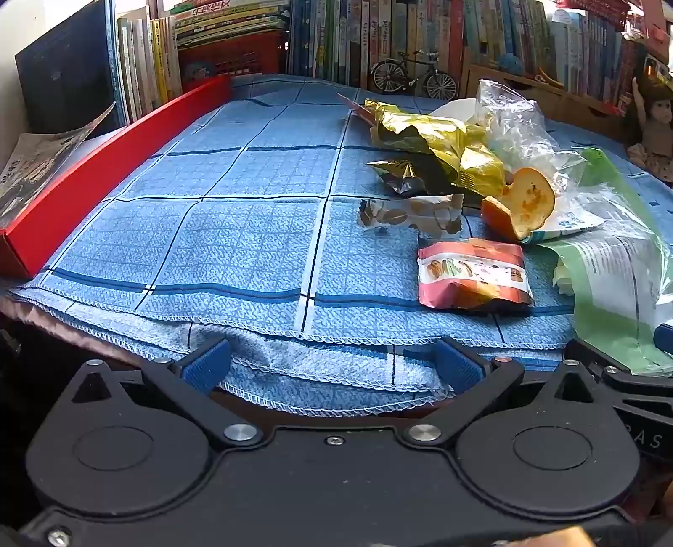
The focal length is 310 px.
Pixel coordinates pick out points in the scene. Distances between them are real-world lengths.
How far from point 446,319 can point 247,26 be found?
0.628 meters

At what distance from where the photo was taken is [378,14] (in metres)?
0.487

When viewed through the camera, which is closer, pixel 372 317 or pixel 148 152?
pixel 372 317

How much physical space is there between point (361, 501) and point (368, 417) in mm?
97

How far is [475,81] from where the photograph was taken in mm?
534

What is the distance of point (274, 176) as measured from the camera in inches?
11.10

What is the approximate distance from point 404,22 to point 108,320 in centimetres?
69.5

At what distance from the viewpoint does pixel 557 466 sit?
3.9cm

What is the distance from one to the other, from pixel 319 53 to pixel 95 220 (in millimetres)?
529

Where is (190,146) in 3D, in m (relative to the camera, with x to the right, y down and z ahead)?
(-0.184, -0.155, 0.355)

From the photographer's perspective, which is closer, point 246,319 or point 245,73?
point 246,319

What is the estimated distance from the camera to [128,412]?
56 millimetres

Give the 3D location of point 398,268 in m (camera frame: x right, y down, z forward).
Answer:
(0.039, 0.001, 0.192)

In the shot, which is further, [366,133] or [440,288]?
[366,133]

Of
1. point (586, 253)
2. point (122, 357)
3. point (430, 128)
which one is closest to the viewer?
point (122, 357)

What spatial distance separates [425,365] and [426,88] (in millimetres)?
603

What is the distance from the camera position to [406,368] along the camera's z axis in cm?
14.5

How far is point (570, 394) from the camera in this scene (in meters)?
0.068

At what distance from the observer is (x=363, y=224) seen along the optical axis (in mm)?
222

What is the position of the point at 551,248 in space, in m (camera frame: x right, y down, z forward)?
(0.153, -0.013, 0.185)

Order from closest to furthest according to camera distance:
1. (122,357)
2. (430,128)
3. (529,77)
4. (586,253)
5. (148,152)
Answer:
(122,357), (586,253), (430,128), (148,152), (529,77)

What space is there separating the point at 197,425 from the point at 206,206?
216 mm

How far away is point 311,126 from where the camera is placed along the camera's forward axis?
389 mm
